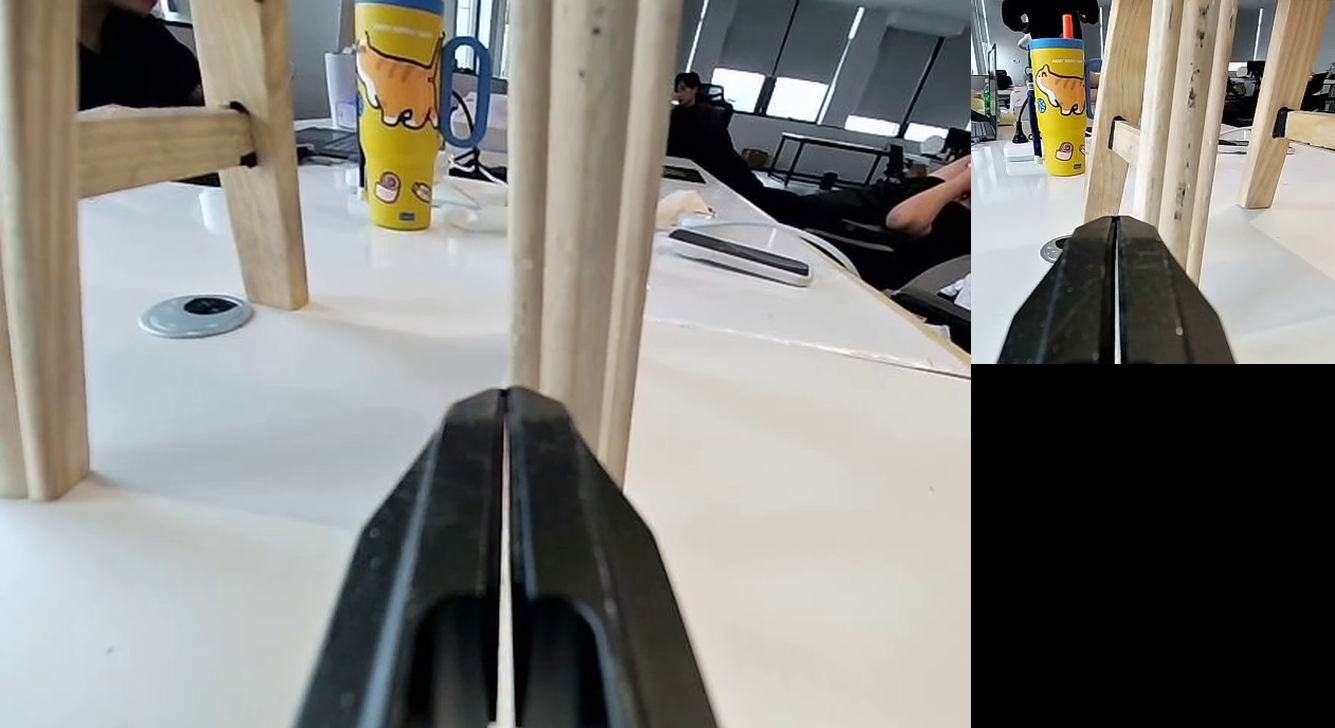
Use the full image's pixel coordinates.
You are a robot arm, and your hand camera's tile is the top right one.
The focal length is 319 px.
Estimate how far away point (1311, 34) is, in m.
0.290
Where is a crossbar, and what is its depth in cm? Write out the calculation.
Location: (1334, 130)
Edge pixels: (1327, 148), (1334, 115)
Apparent span = sqrt((1334 - 1327)^2 + (148 - 115)^2) = 34 px
Actual span: about 2.5 cm
Distance = focal length * actual span / apparent span = 319 * 2.5 / 34 = 23.5 cm
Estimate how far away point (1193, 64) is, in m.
0.149
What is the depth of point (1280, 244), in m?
0.299
